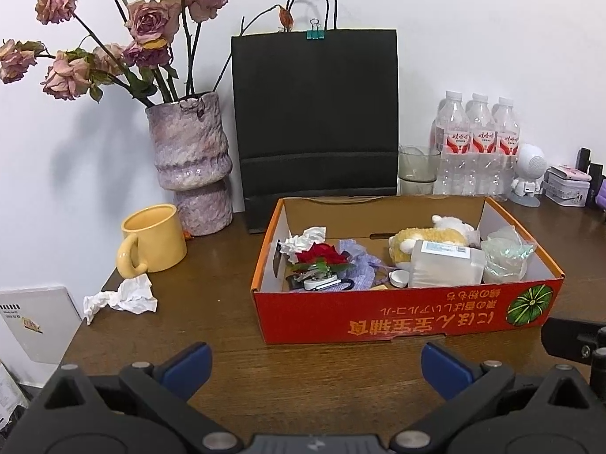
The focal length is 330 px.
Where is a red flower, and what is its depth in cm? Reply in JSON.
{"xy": [325, 251], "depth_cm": 37.5}
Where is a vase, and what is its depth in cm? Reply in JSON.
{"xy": [192, 162], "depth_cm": 47.6}
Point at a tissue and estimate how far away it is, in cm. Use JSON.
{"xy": [133, 297], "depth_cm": 39.4}
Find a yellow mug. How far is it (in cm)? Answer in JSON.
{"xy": [153, 245], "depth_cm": 44.7}
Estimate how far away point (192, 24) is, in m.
0.45
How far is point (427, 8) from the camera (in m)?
0.46
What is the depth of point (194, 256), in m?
0.50
